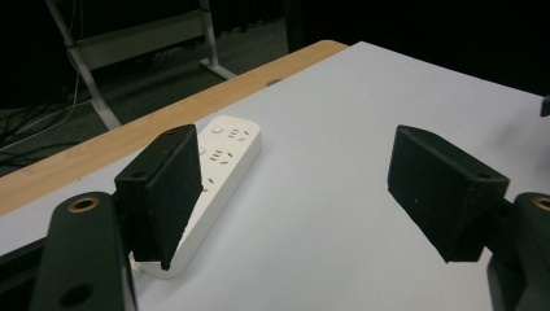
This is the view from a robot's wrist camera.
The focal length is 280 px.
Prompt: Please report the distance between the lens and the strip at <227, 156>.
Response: 12 in

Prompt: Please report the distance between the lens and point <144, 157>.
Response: 3 in

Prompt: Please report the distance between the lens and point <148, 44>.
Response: 68 in

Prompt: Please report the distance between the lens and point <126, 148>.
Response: 16 in

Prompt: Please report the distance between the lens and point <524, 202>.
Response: 3 in

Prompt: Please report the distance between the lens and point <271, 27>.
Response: 102 in

